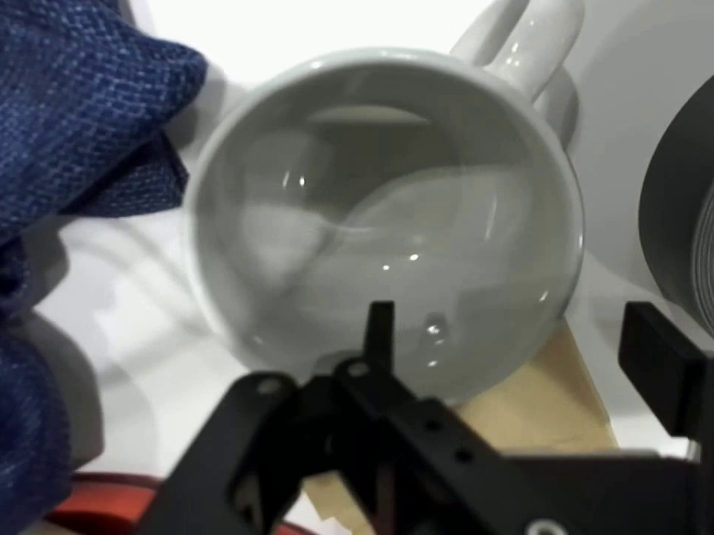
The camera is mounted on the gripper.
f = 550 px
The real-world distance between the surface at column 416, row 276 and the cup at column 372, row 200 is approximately 0.037 m.
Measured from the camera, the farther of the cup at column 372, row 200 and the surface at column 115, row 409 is the surface at column 115, row 409.
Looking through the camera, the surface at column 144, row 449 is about 0.308 m away.
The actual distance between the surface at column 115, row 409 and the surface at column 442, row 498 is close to 0.259 m.
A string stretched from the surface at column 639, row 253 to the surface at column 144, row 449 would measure 0.277 m.
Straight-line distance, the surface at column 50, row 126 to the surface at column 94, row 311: 0.113 m.
